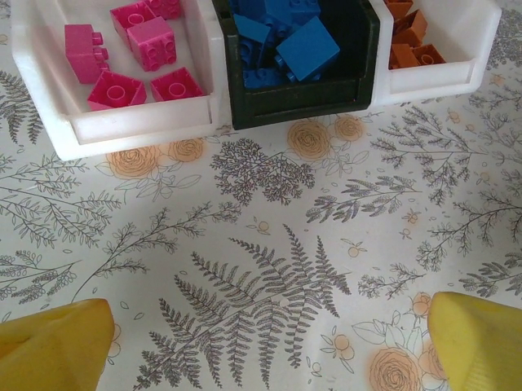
From the tips of the fingers, how far forward along the approach axis is the pink lego located at x=86, y=56? Answer in cm. Answer in JSON. Answer: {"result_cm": 18.9}
Shift the hand to face the pink brick located at x=151, y=38: how much over and up or down? Answer in cm. Answer in JSON. Use signs: + is right and up. Answer: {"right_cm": -9.2, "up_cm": 7.5}
how far from the small blue plastic brick located at x=311, y=49 are the gripper tips right now
Answer in cm. Answer in JSON. Answer: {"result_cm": 21.1}
Distance and direction, both horizontal and vertical, from the gripper's aim to the pink lego located at x=86, y=56? Answer in cm. Answer in JSON. Positive means right and up. Answer: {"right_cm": -13.6, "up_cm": 6.3}
